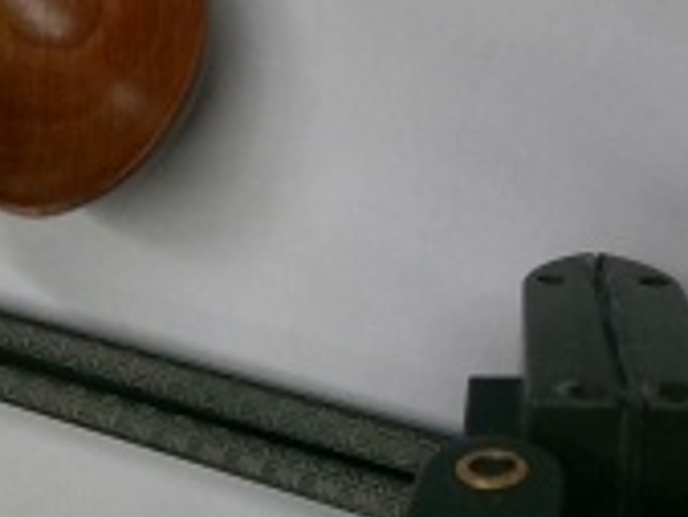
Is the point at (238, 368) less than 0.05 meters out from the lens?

Nope.

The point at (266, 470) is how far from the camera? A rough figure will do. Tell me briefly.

It's 0.11 meters away.

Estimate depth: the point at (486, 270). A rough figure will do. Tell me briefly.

About 0.11 meters from the camera.

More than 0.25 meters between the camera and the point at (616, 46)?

Nope.

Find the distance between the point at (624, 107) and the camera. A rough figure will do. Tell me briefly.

Roughly 0.11 meters.

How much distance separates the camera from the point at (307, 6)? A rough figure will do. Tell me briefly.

The camera is 0.13 meters from the point at (307, 6).

